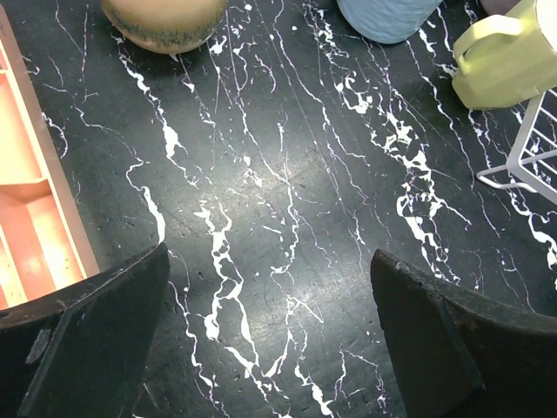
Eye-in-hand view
Q1. Would the hand remain short of the yellow cup following a 40 centimetres forward move along its axis?
A1. no

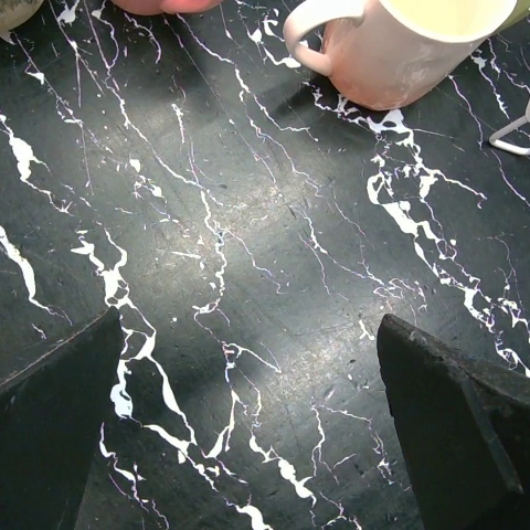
Q2. Would the hand remain short of the peach mug at (389, 50) following a 8.3 centimetres forward move along its axis?
A2. yes

